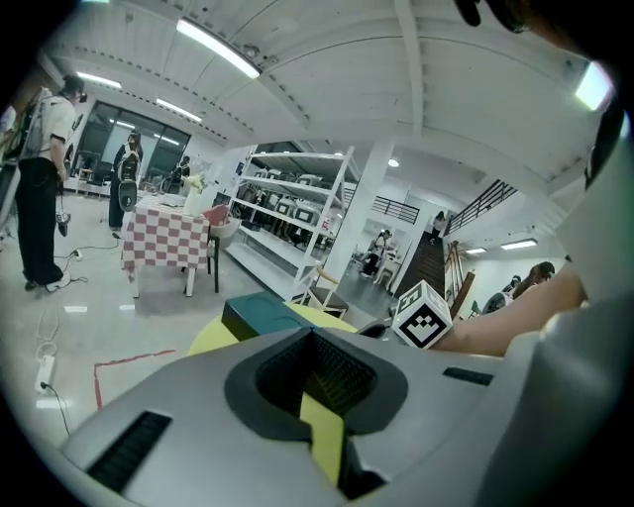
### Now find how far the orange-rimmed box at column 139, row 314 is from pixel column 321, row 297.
No orange-rimmed box in view.

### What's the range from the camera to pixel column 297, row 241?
12.0 feet.

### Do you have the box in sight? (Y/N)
Y.

